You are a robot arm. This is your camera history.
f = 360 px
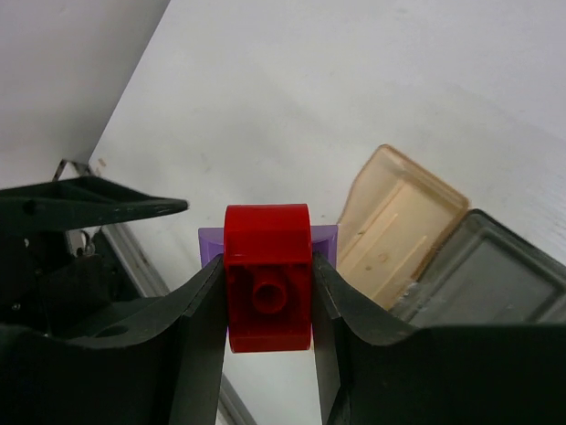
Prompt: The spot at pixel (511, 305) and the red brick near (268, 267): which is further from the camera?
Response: the spot at pixel (511, 305)

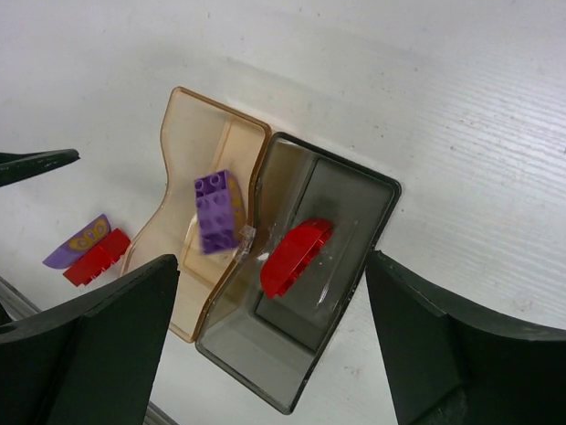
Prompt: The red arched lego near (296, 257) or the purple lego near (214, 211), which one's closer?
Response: the red arched lego

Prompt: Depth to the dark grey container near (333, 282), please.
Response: 26.9 cm

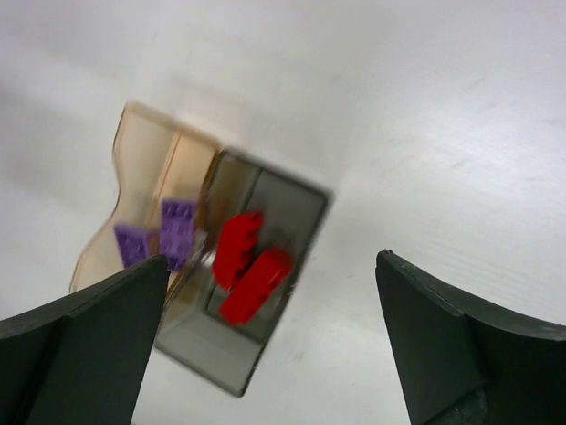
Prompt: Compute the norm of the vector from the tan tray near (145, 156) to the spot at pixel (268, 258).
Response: 14.8 cm

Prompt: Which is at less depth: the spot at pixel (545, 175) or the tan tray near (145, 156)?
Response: the spot at pixel (545, 175)

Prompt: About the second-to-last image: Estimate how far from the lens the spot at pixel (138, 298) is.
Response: 11.0 cm

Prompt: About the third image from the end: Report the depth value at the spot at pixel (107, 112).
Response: 71.8 cm

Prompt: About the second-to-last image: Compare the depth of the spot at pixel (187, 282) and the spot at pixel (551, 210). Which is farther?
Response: the spot at pixel (187, 282)

